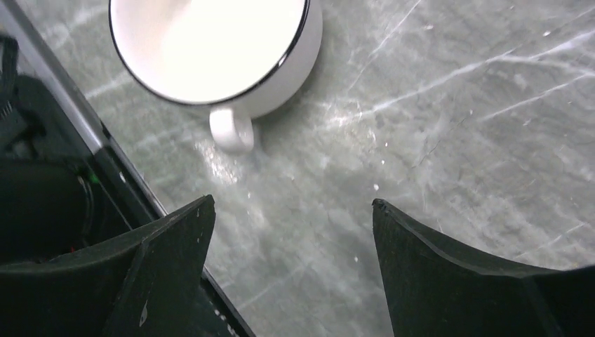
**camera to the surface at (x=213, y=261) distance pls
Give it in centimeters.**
19.7

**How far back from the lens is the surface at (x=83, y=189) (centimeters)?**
19.5

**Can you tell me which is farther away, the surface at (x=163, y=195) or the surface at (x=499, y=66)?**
surface at (x=163, y=195)

